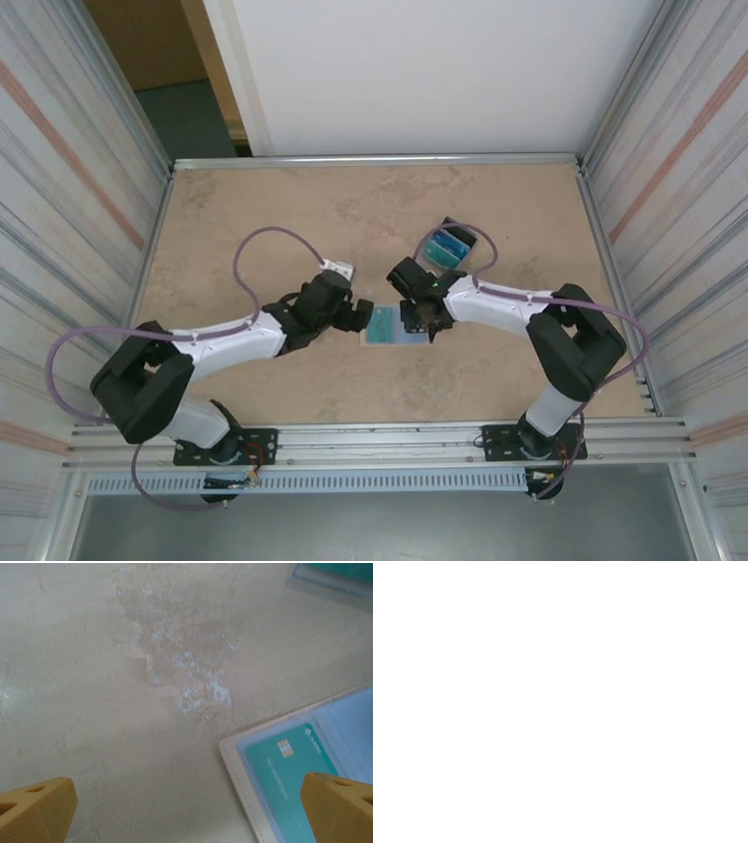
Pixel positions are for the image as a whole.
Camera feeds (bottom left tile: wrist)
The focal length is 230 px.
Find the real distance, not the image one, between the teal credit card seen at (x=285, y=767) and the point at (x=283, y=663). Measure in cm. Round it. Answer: 8 cm
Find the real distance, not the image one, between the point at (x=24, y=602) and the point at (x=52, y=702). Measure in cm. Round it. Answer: 10 cm
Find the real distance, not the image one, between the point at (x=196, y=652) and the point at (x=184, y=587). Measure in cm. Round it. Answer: 7 cm
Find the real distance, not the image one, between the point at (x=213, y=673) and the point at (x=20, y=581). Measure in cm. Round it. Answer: 20 cm
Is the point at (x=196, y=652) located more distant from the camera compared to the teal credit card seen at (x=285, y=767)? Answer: yes
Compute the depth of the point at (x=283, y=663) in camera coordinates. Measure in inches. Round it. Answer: 7 in
